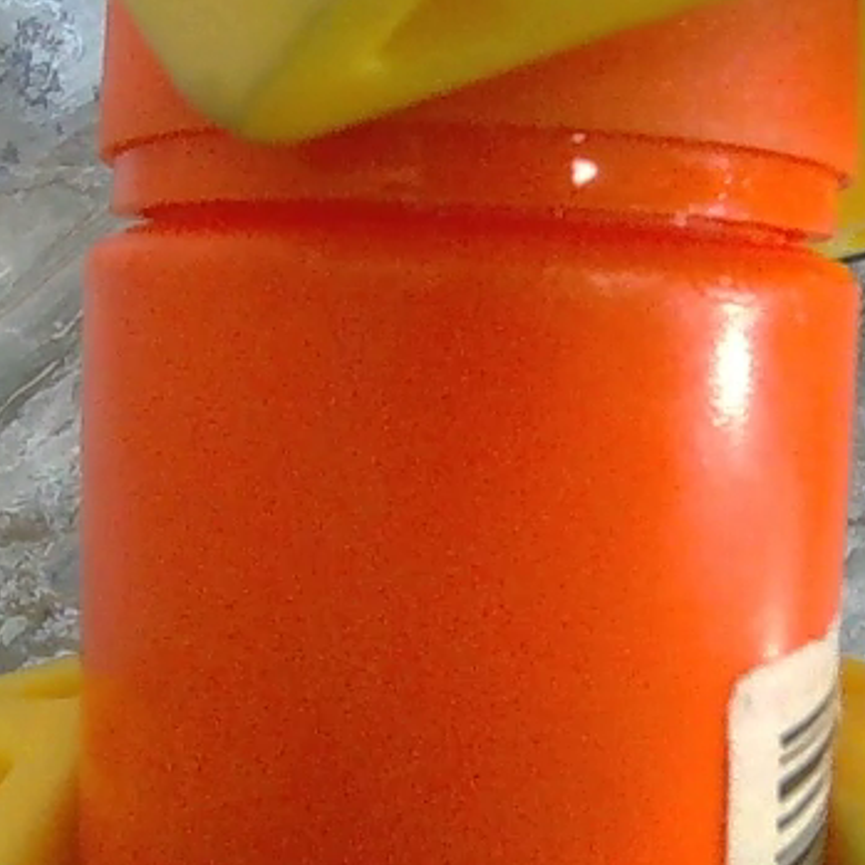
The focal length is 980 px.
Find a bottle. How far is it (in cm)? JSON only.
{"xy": [469, 387], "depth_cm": 4.6}
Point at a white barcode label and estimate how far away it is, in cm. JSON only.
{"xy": [784, 705], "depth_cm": 5.1}
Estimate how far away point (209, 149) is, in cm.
5.1
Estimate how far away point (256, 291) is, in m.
0.048
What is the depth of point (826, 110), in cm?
5.3
